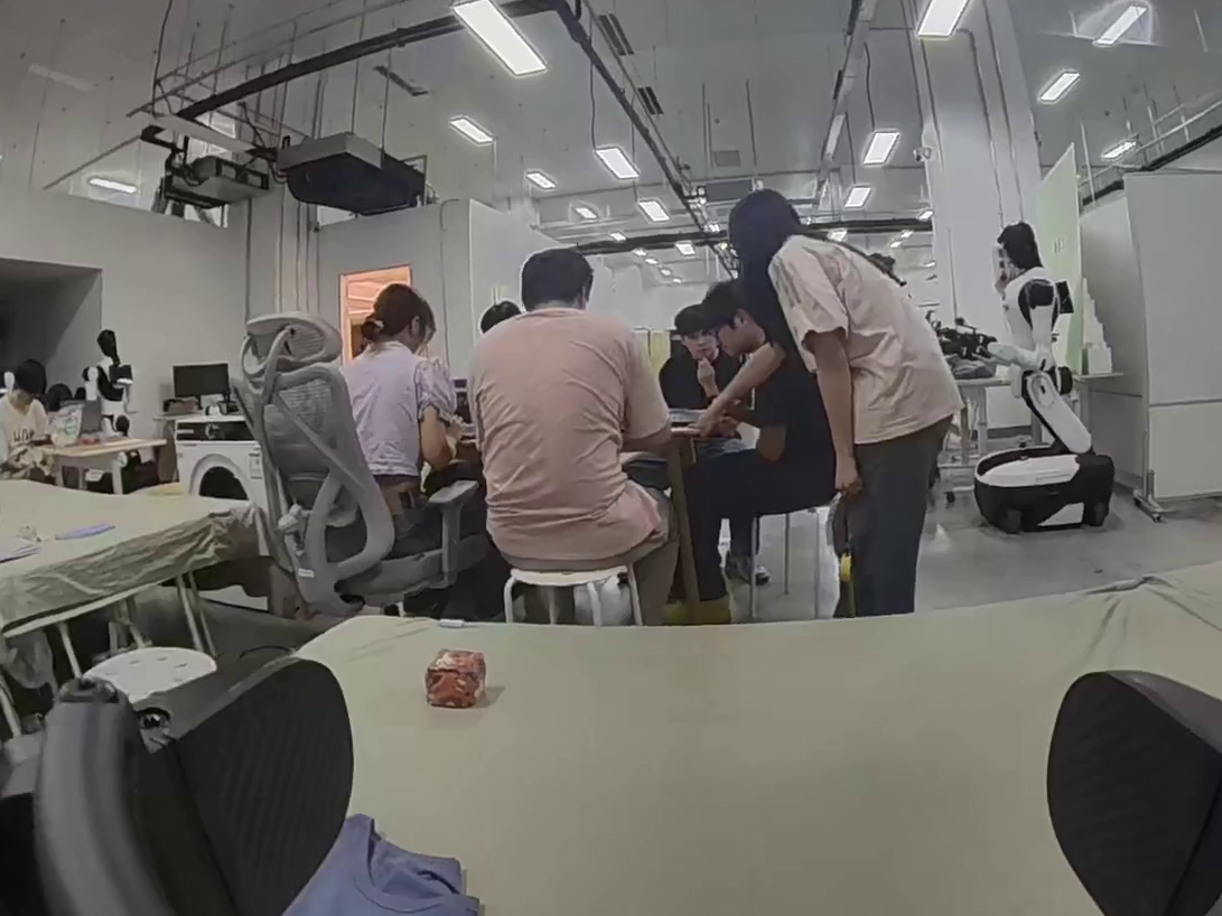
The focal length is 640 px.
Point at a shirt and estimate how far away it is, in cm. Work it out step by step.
Location: (563, 388)
Opposite edges: (557, 308), (591, 565)
Span in pixels = sqrt((591 - 557)^2 + (565 - 308)^2) = 259 px
True span ≈ 64.1 cm
Distance from the camera = focal length * true span / span in pixels = 640 * 64.1 / 259 = 158.4 cm
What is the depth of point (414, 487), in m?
1.72
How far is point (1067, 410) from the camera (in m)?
2.88
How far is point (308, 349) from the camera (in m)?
1.43
